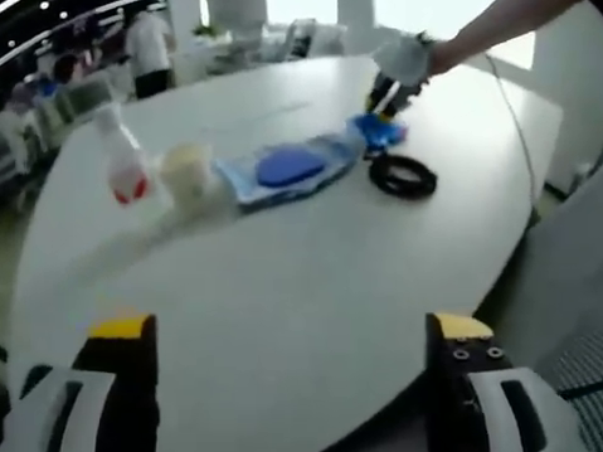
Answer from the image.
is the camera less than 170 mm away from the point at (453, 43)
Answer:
No.
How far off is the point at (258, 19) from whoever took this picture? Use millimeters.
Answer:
Roughly 3578 mm.
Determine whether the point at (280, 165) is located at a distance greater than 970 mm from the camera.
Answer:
No.
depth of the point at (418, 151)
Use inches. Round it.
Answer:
About 18 in.
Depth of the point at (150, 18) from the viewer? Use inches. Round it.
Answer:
Close to 62 in.
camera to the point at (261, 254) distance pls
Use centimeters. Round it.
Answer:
Somewhere near 29 cm.
